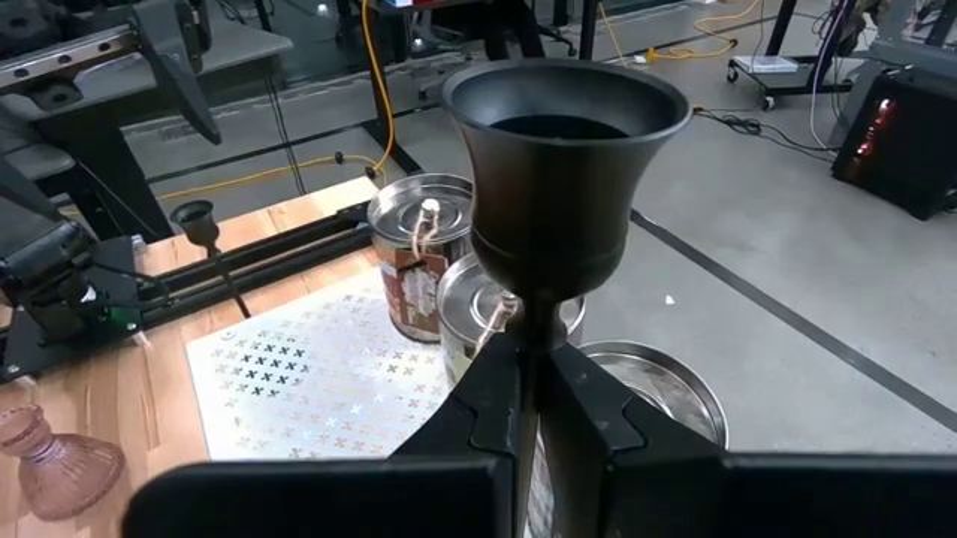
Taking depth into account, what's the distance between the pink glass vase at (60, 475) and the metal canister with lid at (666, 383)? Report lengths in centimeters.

49.4

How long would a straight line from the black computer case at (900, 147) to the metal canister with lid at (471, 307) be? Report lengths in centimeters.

269.8

